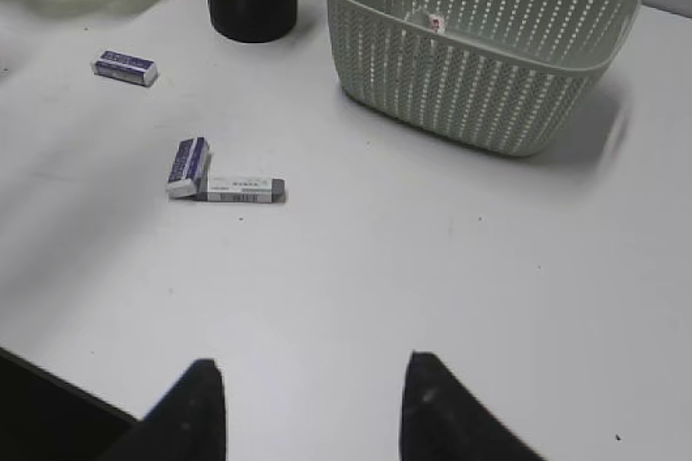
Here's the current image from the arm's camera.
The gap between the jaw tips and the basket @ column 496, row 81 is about 351 mm.
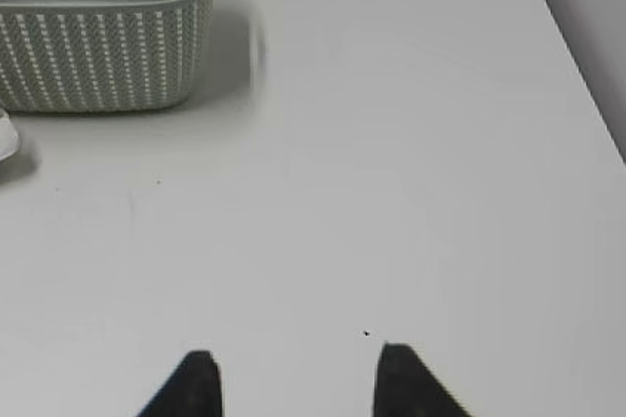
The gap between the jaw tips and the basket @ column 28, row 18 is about 373 mm.
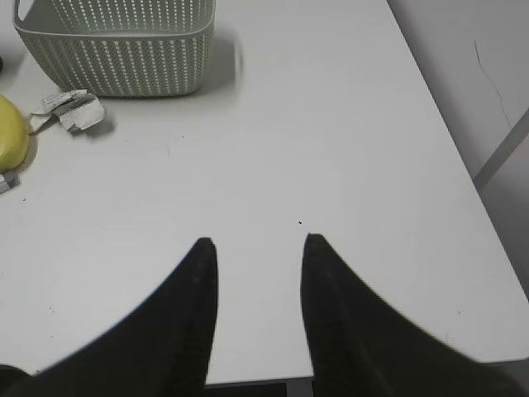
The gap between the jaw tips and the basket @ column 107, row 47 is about 373 mm.
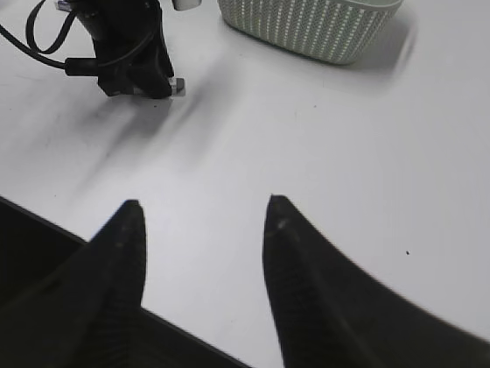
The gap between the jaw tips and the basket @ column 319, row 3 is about 347 mm.
